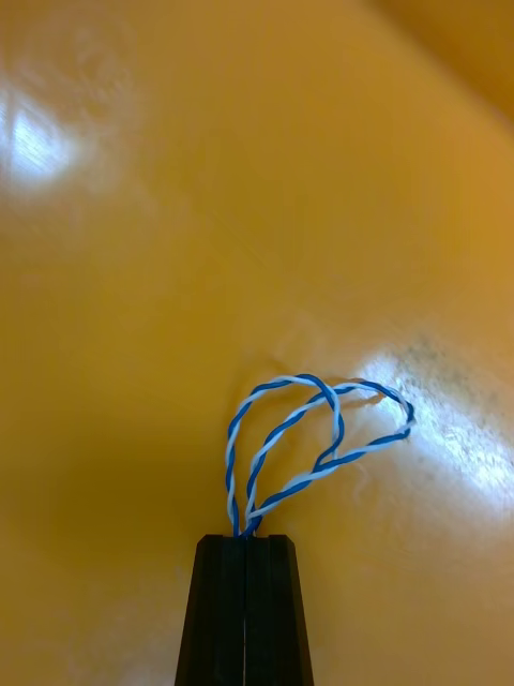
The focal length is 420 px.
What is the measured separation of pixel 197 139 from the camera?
3.98 inches

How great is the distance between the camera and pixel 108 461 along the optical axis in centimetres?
10.1

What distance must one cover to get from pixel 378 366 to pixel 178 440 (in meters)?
0.053

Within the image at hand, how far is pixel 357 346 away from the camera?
107mm

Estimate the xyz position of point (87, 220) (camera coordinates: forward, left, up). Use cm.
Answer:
(9.9, 3.8, 2.9)

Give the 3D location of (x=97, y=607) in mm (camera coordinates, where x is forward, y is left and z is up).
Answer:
(102, 37, -65)

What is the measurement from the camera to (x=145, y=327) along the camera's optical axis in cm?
10.1

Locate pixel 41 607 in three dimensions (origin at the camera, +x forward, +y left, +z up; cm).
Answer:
(10.1, 5.0, -6.4)

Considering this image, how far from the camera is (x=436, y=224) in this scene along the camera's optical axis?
0.108 m

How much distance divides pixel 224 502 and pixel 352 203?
0.081 metres

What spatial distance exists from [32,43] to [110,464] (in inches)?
3.94

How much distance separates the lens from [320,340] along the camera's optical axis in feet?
0.347

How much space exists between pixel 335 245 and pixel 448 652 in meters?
0.113

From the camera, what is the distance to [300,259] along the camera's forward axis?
10.5 centimetres

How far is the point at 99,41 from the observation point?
9.8cm

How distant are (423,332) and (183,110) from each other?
3.19 inches

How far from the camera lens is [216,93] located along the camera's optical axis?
101mm

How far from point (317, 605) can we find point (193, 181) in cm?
11.1
